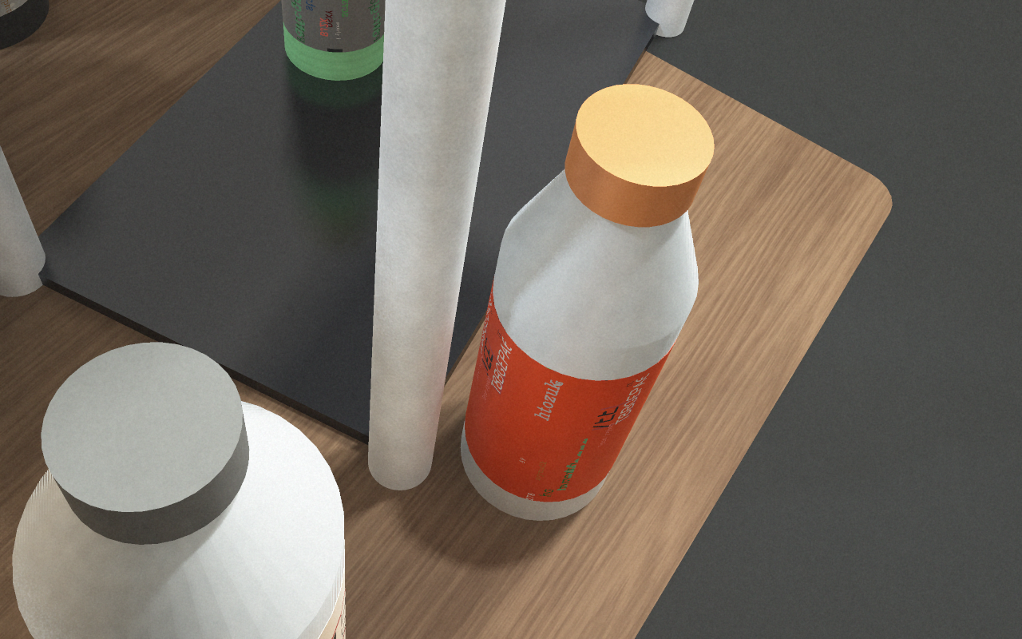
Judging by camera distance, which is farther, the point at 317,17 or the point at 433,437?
the point at 317,17

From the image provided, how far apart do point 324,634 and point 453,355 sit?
0.147 meters

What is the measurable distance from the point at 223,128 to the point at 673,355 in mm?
195

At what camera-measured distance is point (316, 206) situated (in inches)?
14.45

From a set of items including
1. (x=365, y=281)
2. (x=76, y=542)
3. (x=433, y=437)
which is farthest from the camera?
(x=365, y=281)

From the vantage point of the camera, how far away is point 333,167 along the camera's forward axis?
1.244ft

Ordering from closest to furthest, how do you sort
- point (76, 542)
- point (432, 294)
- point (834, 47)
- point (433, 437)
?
point (76, 542) < point (432, 294) < point (433, 437) < point (834, 47)

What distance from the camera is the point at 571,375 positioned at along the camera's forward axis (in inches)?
9.52

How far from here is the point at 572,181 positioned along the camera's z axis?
211 mm

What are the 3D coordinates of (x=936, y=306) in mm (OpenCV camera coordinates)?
(170, -5, 391)

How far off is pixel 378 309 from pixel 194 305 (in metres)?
0.123

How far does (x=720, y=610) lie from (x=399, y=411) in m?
0.122

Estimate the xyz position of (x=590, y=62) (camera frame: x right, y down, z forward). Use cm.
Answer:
(3.5, -11.4, 43.4)

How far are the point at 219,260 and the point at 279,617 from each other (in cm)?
19.5

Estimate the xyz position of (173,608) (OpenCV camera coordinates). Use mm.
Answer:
(-57, 49, 166)

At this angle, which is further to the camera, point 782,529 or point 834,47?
point 834,47

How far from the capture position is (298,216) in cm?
36.3

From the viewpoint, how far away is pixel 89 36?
0.410 metres

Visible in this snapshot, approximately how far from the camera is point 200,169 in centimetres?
36.9

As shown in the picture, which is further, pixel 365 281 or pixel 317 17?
pixel 317 17

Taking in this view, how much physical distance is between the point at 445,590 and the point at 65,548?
150 millimetres

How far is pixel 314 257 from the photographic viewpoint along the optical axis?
354mm

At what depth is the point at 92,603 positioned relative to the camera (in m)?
0.166
